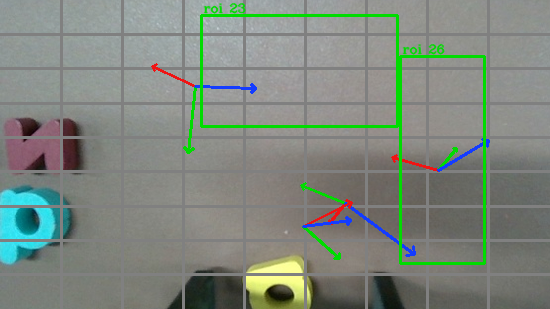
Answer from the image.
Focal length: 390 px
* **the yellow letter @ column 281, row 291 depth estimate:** 155 mm
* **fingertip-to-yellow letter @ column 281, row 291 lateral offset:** left: 5 mm
